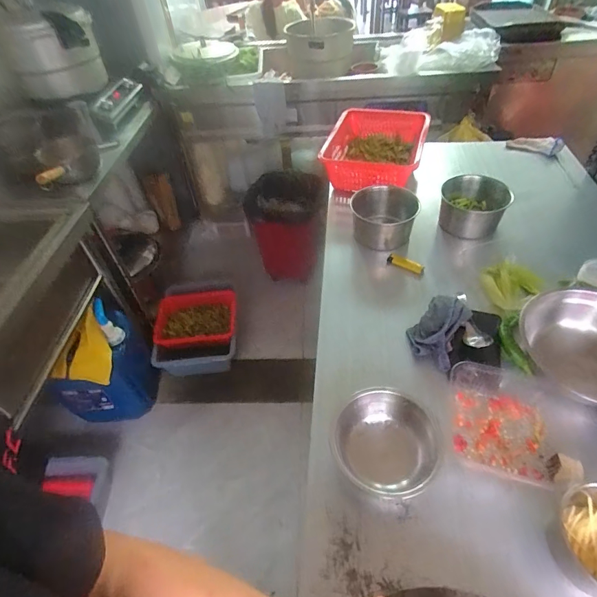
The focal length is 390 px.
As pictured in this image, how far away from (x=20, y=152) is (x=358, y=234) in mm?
1186

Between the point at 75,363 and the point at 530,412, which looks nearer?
the point at 530,412

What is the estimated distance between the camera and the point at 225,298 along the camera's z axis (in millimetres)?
1645

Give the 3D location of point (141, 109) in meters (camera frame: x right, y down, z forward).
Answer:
(-0.572, -0.690, 1.408)

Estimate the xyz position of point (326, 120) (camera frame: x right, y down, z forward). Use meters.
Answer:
(0.111, -0.711, 1.546)

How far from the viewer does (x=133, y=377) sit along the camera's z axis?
1.414 metres

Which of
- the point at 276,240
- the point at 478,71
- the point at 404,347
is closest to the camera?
the point at 404,347

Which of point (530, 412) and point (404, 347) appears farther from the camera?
point (404, 347)

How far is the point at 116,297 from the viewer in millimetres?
1352

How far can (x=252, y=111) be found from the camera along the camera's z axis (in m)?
1.482

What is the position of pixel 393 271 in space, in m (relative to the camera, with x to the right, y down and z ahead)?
(0.199, -0.057, 0.815)

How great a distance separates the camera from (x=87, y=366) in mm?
1159

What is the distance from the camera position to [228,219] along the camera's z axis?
192.9 centimetres

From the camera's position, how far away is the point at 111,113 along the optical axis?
1.389 meters

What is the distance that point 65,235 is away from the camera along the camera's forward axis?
1128mm

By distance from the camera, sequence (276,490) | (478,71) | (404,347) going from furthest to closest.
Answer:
(478,71)
(276,490)
(404,347)

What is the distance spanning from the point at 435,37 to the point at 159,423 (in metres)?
1.788

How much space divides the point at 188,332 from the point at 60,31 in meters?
1.099

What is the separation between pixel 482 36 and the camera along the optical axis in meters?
1.521

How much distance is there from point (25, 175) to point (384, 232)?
1.217 meters

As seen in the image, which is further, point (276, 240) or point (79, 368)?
point (276, 240)

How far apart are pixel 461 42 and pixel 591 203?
0.980m

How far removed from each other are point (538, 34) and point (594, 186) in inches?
35.70
